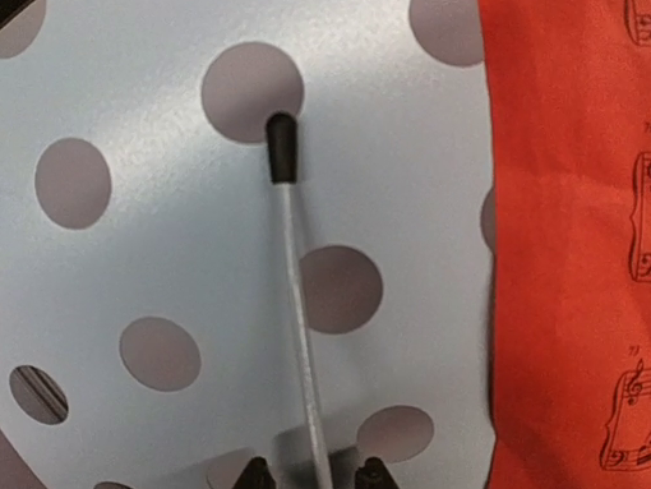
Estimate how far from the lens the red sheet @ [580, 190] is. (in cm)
7.7 centimeters
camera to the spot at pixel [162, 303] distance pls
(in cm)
8.9 centimeters
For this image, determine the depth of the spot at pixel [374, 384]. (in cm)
9.6 centimeters
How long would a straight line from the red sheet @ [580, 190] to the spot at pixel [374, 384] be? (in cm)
6.2 centimeters
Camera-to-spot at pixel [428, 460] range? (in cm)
10.4 centimeters
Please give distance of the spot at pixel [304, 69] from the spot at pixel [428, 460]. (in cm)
10.0 centimeters
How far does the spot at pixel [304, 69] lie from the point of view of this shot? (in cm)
7.7 centimeters
